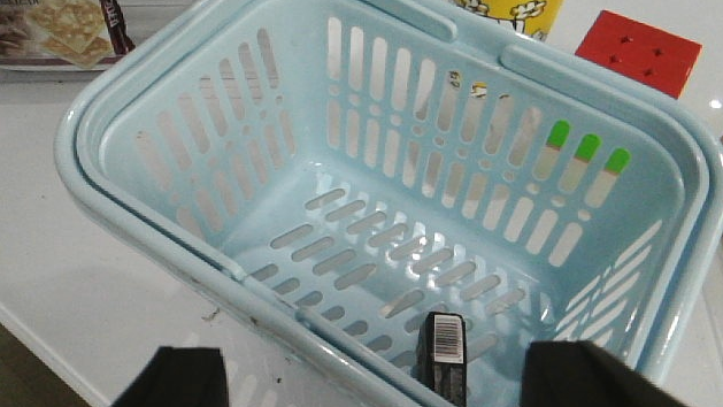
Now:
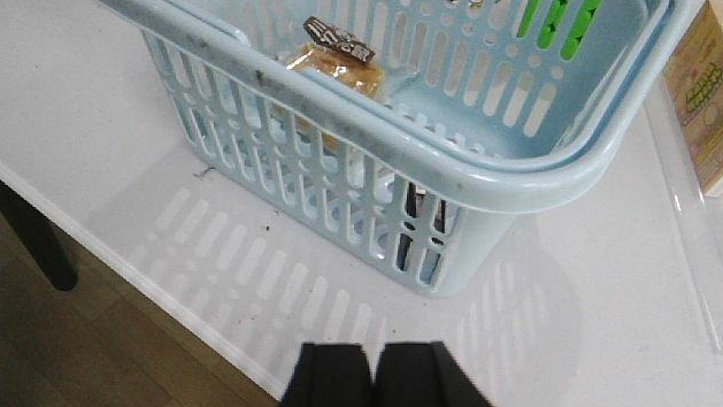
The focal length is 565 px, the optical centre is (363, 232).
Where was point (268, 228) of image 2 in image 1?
[279, 380]
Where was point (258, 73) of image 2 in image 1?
[252, 319]
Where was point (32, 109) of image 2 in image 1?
[39, 247]
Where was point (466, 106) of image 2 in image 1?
[485, 230]
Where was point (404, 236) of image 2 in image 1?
out of view
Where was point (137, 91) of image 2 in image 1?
hidden
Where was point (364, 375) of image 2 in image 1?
on the gripper
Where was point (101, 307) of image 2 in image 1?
hidden
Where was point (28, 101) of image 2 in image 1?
[34, 238]
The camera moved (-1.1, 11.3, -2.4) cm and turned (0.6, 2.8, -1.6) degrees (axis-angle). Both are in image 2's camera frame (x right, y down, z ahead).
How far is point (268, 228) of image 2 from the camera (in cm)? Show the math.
In image 1: (279, 380)
Lens distortion: small
Without the rotation = (279, 380) rotated by (-0.6, -2.8, 1.6) degrees = (246, 385)
Shift in y = 385 - 228 = 157 px
Pixels from centre = 385 - 232 = 153 px
Depth = (focal length * move down - pixels from centre * move ahead) / shift = (565 * 11.3 - 153 * (-2.4)) / 157 = (6384.5 - (-367.2)) / 157 = 6751.7 / 157 = 43.0 cm
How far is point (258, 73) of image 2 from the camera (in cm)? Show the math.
In image 1: (252, 319)
Lens distortion: small
Without the rotation = (252, 319) rotated by (-0.6, -2.8, 1.6) degrees = (220, 322)
Shift in y = 322 - 73 = 249 px
Pixels from centre = 322 - 232 = 90 px
Depth = (focal length * move down - pixels from centre * move ahead) / shift = (565 * 11.3 - 90 * (-2.4)) / 249 = (6384.5 - (-216)) / 249 = 6600.5 / 249 = 26.5 cm
